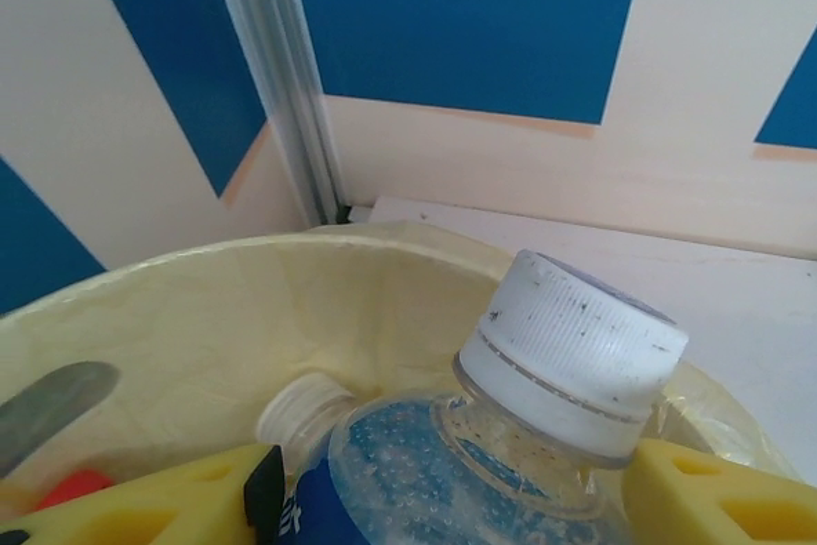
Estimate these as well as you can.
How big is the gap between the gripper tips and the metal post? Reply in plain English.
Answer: From the fingertips, the distance to the metal post comes to 17.4 inches.
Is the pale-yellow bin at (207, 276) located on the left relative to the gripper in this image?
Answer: yes
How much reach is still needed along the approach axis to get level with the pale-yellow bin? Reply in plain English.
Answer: The forward offset of the pale-yellow bin from the gripper's fingertips along the approach axis is 3.7 inches.
